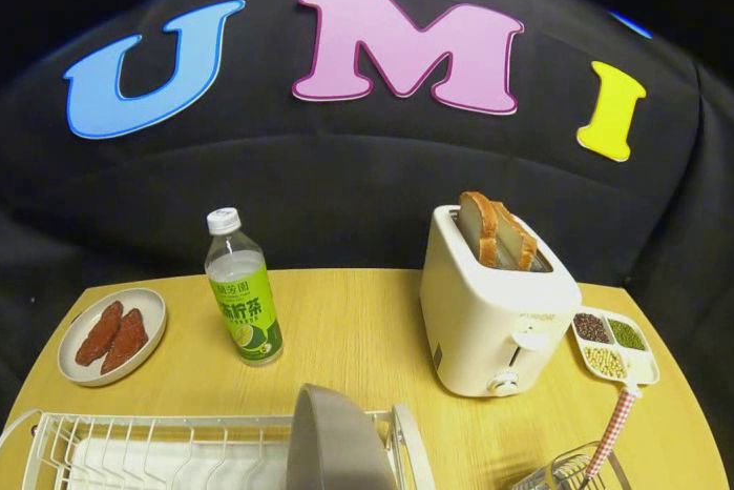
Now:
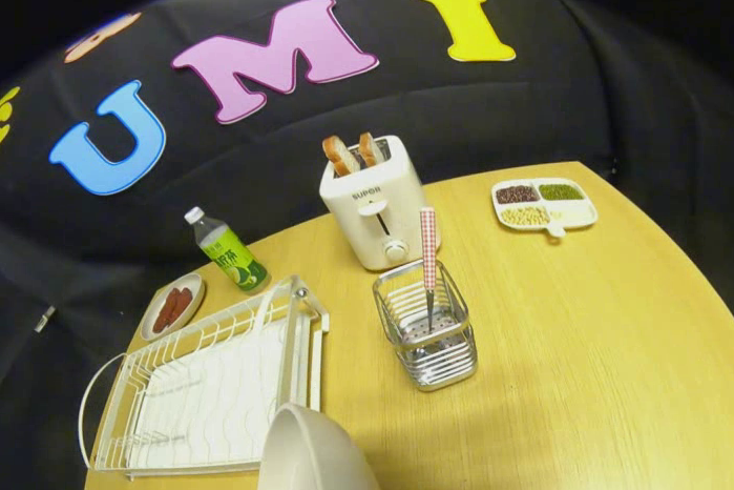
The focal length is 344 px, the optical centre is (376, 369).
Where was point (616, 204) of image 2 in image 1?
[661, 356]
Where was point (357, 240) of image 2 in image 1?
[472, 360]
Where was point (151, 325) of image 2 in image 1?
[74, 349]
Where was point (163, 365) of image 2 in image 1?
[101, 439]
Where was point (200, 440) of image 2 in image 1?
out of view
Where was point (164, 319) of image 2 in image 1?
[96, 347]
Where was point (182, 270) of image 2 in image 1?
[127, 272]
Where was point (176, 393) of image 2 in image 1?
out of view
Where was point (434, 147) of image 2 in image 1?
hidden
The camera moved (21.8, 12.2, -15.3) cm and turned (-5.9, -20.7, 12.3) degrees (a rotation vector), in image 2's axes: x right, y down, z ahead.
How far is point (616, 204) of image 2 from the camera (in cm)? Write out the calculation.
Match in image 1: (661, 356)
Lens distortion: too large to triangulate
Estimated depth ≈ 39.1 cm
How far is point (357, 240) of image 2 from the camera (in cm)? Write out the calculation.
Match in image 1: (472, 360)
Lens distortion: too large to triangulate
Estimated depth ≈ 42.1 cm
